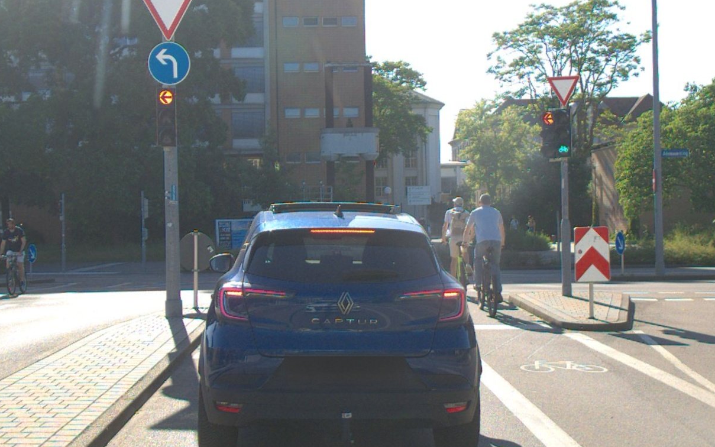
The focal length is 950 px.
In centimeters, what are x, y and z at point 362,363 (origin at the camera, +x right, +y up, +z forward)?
(3, -78, 561)

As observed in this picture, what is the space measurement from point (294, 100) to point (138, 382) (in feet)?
237

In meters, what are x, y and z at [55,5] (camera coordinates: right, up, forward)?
(-15.94, 11.00, 50.07)

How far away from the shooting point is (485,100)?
7225cm

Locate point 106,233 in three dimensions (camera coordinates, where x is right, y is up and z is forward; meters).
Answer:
(-14.84, -0.56, 56.26)

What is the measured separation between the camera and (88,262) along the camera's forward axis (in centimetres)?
5007

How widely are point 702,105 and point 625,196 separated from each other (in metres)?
5.63

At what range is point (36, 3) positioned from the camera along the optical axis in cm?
4923

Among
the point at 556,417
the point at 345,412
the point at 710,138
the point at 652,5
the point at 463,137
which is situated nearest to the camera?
the point at 345,412

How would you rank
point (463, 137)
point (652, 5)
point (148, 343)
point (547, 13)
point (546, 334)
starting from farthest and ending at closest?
point (463, 137) > point (547, 13) > point (652, 5) > point (546, 334) > point (148, 343)

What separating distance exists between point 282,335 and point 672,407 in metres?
3.94

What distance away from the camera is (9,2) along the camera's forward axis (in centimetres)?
5180

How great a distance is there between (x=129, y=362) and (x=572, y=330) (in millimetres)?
6426

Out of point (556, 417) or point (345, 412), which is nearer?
point (345, 412)

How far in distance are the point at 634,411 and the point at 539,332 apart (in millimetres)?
5116

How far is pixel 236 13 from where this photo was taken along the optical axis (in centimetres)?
5597

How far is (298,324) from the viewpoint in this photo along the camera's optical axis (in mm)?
5622

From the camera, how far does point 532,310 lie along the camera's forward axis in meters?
15.5

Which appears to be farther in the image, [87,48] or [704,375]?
[87,48]

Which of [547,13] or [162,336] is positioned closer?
[162,336]

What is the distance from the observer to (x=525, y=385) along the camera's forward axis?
349 inches

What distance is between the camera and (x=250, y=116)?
7935cm

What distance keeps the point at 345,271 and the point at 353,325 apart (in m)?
0.32
